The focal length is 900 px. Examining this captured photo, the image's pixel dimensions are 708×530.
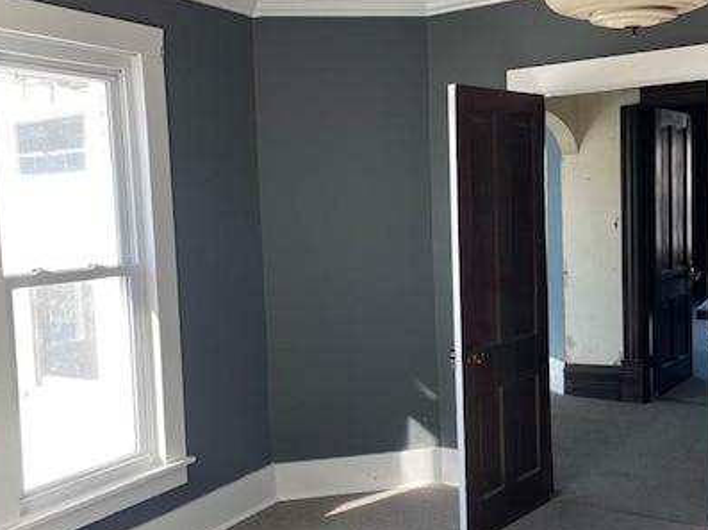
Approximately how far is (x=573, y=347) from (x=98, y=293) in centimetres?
436

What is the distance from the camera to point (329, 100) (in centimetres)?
469

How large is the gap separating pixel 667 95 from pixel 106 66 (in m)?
4.49

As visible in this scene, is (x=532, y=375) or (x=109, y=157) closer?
(x=109, y=157)

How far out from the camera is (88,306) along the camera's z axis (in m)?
3.70

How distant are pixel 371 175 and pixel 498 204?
80cm

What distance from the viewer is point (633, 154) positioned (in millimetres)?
6709

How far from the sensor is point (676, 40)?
4.15 metres

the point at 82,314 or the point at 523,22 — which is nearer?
the point at 82,314

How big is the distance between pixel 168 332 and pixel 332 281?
109 cm

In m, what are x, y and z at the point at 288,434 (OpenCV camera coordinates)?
(-0.35, 0.90, 4.72)

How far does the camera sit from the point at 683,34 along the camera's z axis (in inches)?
163

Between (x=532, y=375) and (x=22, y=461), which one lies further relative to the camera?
(x=532, y=375)

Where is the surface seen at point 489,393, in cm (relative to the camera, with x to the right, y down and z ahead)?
(62, 60, 420)

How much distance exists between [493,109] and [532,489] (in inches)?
73.6

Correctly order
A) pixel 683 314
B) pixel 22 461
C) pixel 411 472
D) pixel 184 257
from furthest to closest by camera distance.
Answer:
1. pixel 683 314
2. pixel 411 472
3. pixel 184 257
4. pixel 22 461

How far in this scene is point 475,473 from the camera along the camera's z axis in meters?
4.07

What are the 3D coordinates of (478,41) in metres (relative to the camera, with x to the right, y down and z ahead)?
(0.64, -1.15, 4.70)

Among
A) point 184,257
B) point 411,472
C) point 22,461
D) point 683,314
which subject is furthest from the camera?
point 683,314

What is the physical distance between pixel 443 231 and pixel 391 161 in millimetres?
464

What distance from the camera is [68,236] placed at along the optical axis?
11.8 ft

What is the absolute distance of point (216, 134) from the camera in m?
4.30

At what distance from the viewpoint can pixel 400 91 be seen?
4798mm
